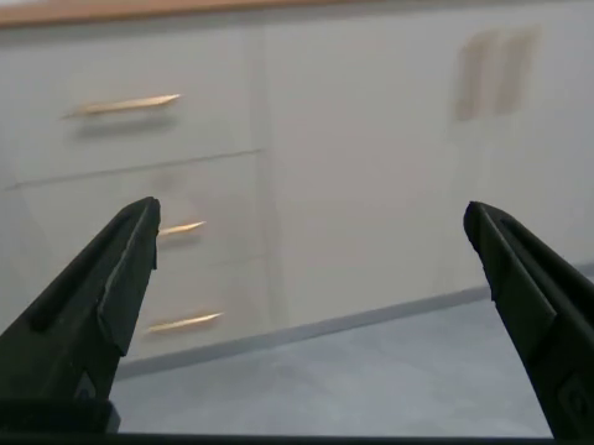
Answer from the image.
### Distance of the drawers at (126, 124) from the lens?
0.606 meters

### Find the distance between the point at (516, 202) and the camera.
0.963 meters

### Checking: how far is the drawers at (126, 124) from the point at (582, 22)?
0.811 meters

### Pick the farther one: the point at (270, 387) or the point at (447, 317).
the point at (447, 317)

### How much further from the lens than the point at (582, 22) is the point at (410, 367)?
0.187 meters

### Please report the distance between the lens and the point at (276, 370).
0.933 meters

